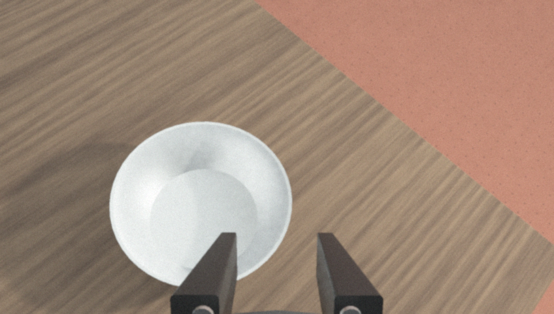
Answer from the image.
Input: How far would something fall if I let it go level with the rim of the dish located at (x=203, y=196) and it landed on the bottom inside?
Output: 30 millimetres.
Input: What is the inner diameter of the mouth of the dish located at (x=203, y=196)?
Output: 98 millimetres.
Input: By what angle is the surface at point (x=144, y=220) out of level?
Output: 51°.
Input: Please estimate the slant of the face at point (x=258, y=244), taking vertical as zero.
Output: 36°.
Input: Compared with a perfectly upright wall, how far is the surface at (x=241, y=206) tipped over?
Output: 90°.
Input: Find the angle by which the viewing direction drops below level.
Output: 60°.
